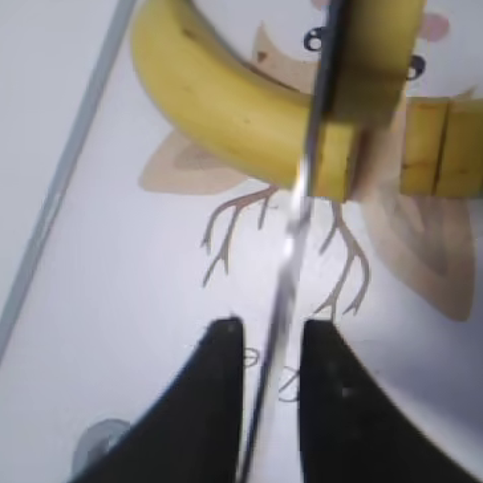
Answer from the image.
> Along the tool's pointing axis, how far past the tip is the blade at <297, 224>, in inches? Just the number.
5.1
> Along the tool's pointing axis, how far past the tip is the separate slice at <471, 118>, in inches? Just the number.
3.9
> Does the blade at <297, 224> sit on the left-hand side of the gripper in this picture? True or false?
false
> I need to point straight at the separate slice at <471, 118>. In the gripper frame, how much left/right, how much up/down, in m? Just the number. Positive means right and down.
[0.062, -0.024]
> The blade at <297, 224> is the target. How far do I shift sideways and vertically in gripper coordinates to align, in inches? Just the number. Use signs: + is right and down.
[0.4, 1.0]
